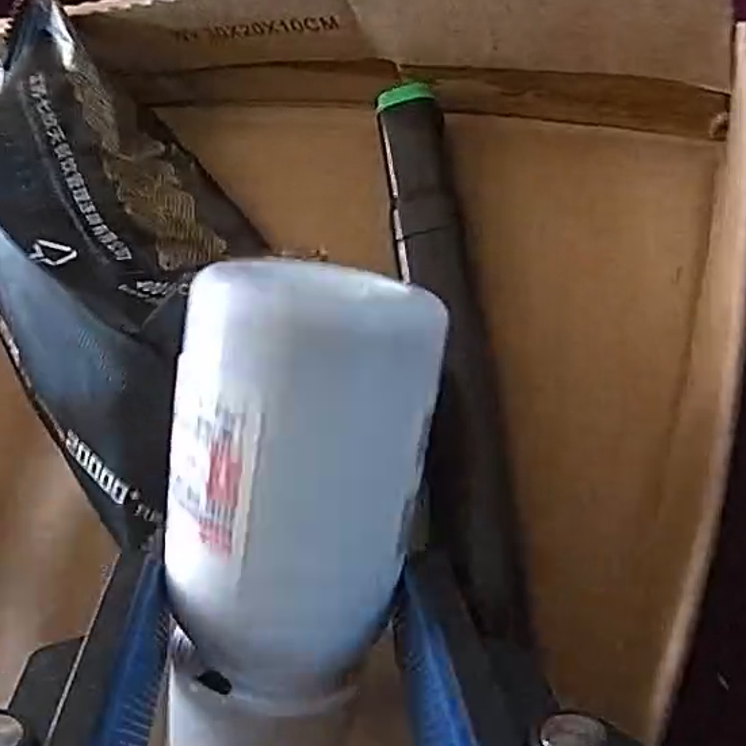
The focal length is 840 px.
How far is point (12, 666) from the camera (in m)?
0.171
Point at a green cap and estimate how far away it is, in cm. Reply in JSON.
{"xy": [405, 95], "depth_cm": 15.6}
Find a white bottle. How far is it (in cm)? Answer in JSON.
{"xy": [297, 486], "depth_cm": 10.0}
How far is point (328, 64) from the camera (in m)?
0.165
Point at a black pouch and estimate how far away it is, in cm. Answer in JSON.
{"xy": [72, 198], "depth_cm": 16.0}
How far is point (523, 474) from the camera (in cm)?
13.6
